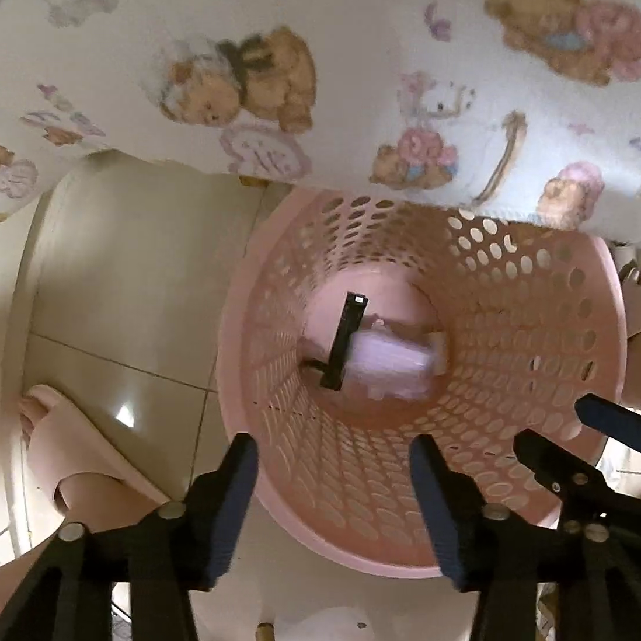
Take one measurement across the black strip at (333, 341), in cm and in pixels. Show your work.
True size ≈ 9.7 cm
Edges: (320, 385), (349, 292)
Size in pixels = √((349 - 320)² + (385 - 292)²) = 97 px
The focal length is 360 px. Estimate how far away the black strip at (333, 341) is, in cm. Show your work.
Depth = focal length · true size / size in pixels = 360 · 9.7 / 97 = 36.0 cm
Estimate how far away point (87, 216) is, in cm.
31.9
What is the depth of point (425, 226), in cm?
26.7
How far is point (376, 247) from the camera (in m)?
0.314
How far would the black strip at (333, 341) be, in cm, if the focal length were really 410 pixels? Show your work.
Depth = focal length · true size / size in pixels = 410 · 9.7 / 97 = 41.0 cm
